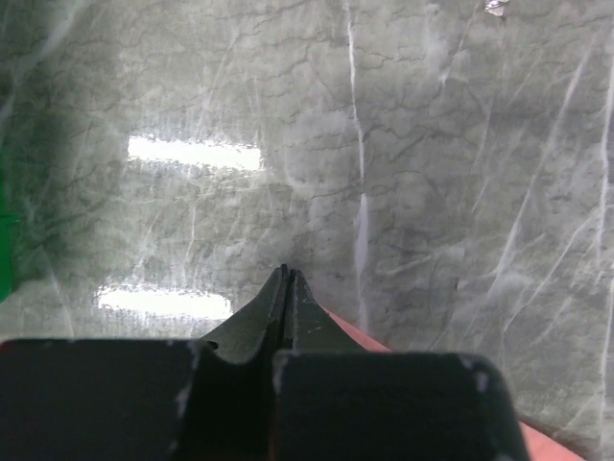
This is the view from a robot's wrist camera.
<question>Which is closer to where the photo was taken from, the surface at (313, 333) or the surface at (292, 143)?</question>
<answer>the surface at (313, 333)</answer>
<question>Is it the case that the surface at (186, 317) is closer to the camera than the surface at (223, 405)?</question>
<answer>no</answer>
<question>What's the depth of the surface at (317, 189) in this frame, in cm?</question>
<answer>14.7 cm</answer>
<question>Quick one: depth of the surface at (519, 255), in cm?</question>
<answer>15.4 cm</answer>
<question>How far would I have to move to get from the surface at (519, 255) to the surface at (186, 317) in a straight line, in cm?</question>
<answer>14.0 cm</answer>
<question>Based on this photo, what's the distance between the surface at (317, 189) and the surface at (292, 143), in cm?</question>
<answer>2.0 cm</answer>
